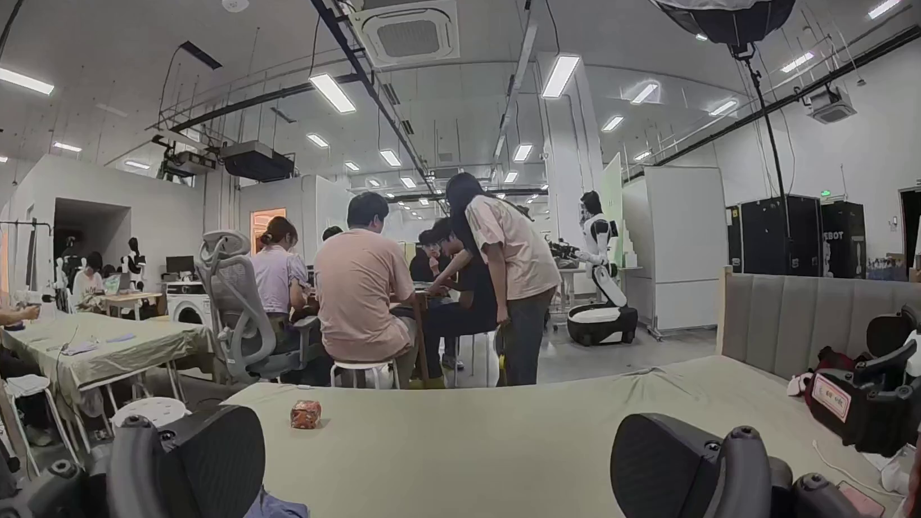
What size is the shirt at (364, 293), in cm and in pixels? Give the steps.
Actual size ≈ 64.8 cm
Opposite edges: (357, 228), (372, 360)
Size in pixels = √((372 - 357)² + (360 - 228)²) = 133 px
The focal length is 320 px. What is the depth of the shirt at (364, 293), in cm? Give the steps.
Distance from the camera = focal length × actual size / size in pixels = 320 × 64.8 / 133 = 155.9 cm
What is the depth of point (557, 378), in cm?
226.6
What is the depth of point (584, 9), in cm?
323.3
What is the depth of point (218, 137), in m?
5.36
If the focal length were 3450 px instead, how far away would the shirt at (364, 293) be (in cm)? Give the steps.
Distance from the camera = focal length × actual size / size in pixels = 3450 × 64.8 / 133 = 1680.9 cm
